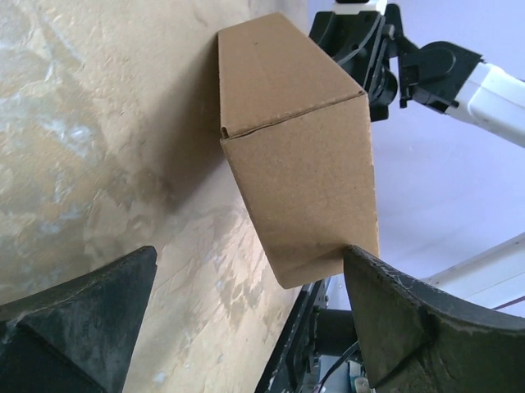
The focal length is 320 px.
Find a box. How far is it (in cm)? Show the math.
Location: (296, 116)
Edges: (230, 167), (369, 123)
Size in the image = √((369 - 230)² + (167 - 123)²) = 146 px
Actual size ≈ 5.2 cm
Depth = focal length × actual size / size in the image = 320 × 5.2 / 146 = 11.4 cm
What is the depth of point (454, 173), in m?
0.613
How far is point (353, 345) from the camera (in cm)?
39.5
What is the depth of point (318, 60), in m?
0.143
